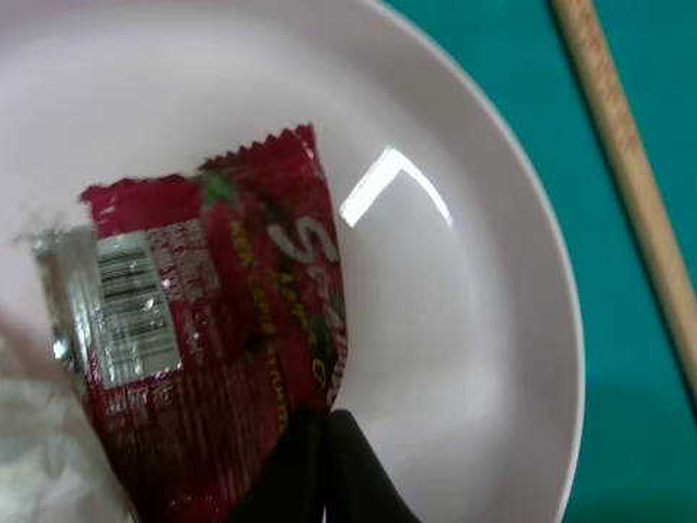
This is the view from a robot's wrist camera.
What's the z-distance of the spot at pixel (66, 70) from the camera (m)?
Answer: 0.101 m
The spot at pixel (405, 485) — depth (m)?
Answer: 0.120 m
Give me the range from the camera to the spot at pixel (549, 272). Report lengths in m.
Answer: 0.104 m
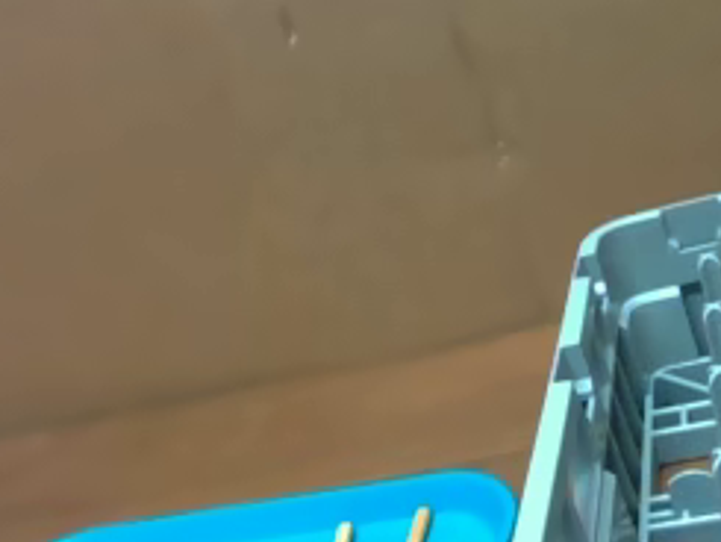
What's the z-distance of the spot at pixel (487, 275) from the camera (m)?
Answer: 0.634 m
The spot at pixel (183, 425) — depth (m)?
Answer: 0.706 m
Give me the range from the camera to the spot at pixel (643, 455). Report lengths in m.
Answer: 0.422 m
